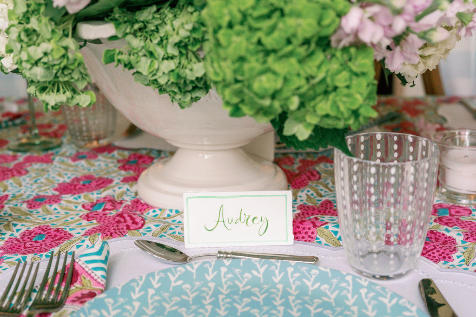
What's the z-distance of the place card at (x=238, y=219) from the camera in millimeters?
579 millimetres

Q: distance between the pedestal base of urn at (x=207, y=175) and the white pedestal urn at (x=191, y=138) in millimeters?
48 millimetres

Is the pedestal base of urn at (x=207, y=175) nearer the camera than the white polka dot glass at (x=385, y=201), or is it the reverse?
The white polka dot glass

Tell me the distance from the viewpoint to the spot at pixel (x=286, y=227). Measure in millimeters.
580 millimetres

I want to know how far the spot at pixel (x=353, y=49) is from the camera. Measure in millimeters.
452 millimetres

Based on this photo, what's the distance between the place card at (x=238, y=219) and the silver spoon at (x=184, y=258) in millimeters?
60 millimetres

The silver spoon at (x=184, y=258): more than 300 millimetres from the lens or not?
Yes

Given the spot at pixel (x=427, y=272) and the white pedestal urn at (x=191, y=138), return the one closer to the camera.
The spot at pixel (x=427, y=272)

